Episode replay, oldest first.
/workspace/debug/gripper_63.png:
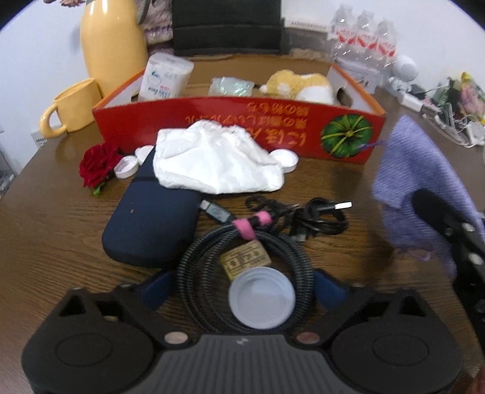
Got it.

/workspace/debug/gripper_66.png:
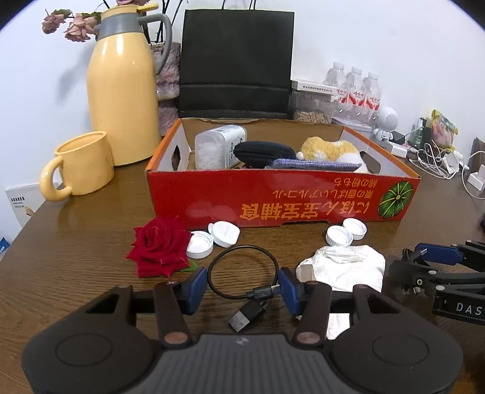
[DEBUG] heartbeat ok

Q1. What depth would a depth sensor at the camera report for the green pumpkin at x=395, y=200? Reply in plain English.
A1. About 24.2 centimetres from the camera.

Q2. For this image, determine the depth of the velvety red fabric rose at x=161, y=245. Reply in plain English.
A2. Maybe 17.4 centimetres.

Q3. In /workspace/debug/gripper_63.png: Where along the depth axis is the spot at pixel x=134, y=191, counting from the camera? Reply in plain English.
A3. It's 17.4 centimetres away.

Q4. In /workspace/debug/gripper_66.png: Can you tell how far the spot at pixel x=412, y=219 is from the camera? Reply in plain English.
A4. Close to 27.5 centimetres.

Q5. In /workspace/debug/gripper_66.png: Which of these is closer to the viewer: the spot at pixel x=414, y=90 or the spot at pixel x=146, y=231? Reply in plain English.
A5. That would be the spot at pixel x=146, y=231.

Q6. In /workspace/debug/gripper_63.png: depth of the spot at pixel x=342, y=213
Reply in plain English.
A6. Around 18.0 centimetres.

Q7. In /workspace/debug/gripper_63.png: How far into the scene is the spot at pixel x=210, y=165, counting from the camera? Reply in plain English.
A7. About 17.7 centimetres.

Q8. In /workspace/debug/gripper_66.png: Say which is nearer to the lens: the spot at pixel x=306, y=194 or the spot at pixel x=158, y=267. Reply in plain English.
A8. The spot at pixel x=158, y=267 is closer.

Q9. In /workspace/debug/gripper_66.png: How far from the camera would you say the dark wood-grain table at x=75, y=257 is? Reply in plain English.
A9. Approximately 19.1 centimetres.

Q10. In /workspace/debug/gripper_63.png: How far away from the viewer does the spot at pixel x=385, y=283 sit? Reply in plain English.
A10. 15.3 centimetres from the camera.

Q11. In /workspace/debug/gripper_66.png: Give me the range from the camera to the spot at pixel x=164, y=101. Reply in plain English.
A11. Roughly 45.9 centimetres.

